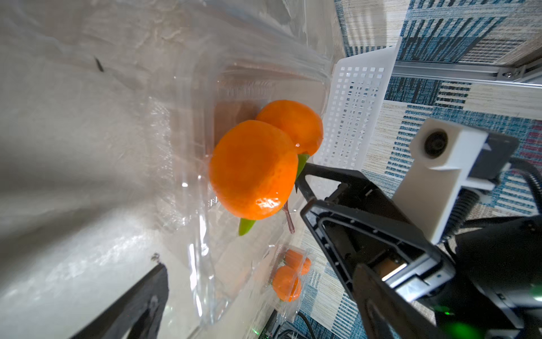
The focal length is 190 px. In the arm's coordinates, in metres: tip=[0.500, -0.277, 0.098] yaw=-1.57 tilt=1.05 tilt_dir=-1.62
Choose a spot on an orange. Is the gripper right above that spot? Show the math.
Orange: at (253, 166)
Spot straight below the gripper: (169, 217)
Offset right in the picture ≈ 0.031 m
Offset up in the picture ≈ 0.036 m
Picture right, in the arm's axes = (cos(yaw), sin(yaw)) = (cos(-1.57), sin(-1.57)) = (0.001, -1.000)
Picture up, in the arm's axes = (-sin(yaw), cos(yaw)) = (1.000, 0.001)
Move = offset right * picture right + offset up * picture up = 0.031 * (0.001, -1.000) + 0.036 * (1.000, 0.001) = (0.036, -0.031) m
New position = tip + move = (0.500, -0.277) + (0.036, -0.031) = (0.536, -0.308) m
Length of the move = sqrt(0.036^2 + (-0.031)^2) = 0.048 m
Lined up (within 0.02 m)? 0.048 >= 0.02, so no
